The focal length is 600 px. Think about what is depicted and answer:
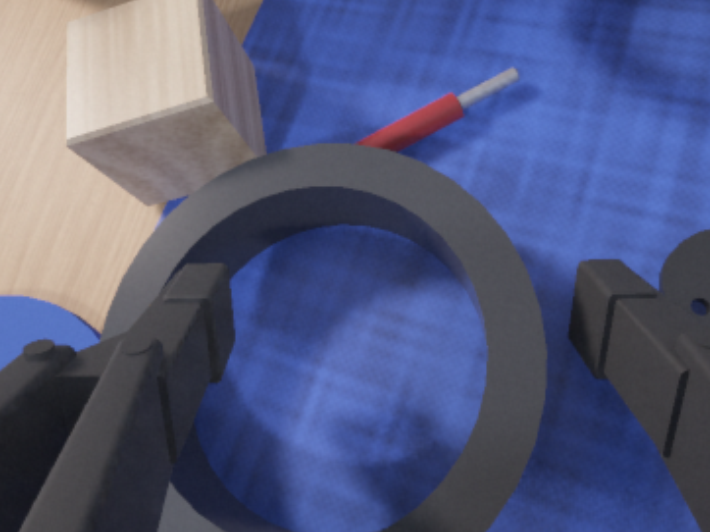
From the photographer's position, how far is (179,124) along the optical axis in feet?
0.46

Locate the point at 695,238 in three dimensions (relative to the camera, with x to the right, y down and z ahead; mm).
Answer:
(77, -6, 135)

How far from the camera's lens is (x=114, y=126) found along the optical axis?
13.9 cm

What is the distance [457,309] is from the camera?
5.74 inches

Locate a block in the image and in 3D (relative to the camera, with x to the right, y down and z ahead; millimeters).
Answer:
(161, 95), at (-45, -40, 139)

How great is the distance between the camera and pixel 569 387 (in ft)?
0.44

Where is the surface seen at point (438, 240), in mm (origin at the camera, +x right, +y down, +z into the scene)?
(19, -6, 133)

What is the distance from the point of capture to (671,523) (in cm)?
12.2

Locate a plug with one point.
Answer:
[436, 114]

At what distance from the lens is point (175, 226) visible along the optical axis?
0.469 ft

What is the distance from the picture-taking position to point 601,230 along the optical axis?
14.4cm

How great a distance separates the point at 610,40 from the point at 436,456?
11.8 cm

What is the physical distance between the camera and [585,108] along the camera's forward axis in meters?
0.15
